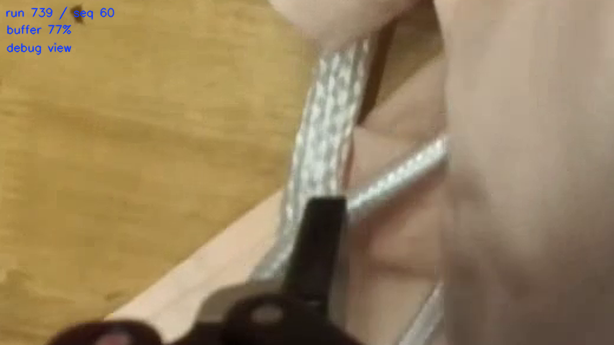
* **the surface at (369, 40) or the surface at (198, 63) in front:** surface at (369, 40)
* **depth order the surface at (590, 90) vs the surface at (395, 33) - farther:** surface at (395, 33)
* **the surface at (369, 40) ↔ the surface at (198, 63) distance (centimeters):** 5.1
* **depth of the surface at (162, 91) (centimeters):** 22.8
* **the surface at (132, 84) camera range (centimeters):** 22.9
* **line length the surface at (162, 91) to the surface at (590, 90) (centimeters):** 11.3
